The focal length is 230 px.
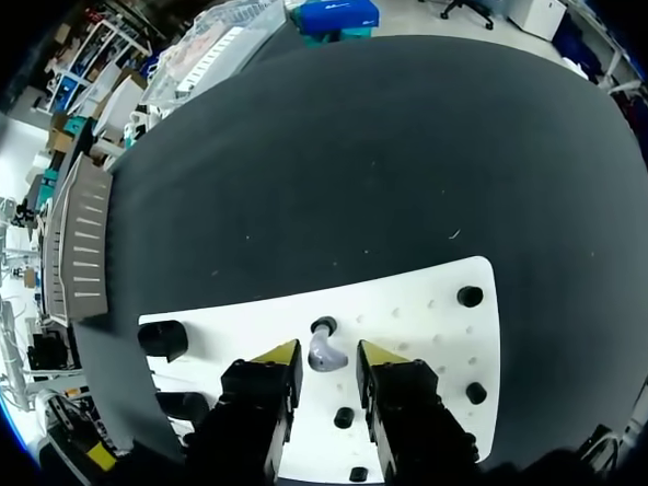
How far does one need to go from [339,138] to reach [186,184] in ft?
0.462

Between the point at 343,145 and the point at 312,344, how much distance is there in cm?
12.2

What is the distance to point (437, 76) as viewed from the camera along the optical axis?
134mm

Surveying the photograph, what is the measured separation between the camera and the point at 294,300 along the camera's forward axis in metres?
0.131

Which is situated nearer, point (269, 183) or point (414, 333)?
point (414, 333)

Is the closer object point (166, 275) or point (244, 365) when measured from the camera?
point (244, 365)

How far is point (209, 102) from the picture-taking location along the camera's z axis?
19.2 centimetres

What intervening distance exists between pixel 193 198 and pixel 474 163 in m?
0.217

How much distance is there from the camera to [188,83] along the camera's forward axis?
38.8 cm

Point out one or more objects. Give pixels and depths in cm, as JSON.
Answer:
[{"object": "earbud", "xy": [323, 349], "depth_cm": 9.2}]

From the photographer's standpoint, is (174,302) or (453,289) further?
(174,302)

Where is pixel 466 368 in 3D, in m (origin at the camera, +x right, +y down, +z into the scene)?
(0.082, 0.071, 0.099)

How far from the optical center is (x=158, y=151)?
0.206 m

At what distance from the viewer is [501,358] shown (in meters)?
0.100

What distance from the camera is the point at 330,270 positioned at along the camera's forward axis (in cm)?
13.6

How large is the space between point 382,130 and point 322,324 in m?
0.127

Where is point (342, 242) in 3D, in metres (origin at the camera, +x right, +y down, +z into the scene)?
(0.011, 0.000, 0.136)

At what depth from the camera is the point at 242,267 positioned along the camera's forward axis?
0.152 metres
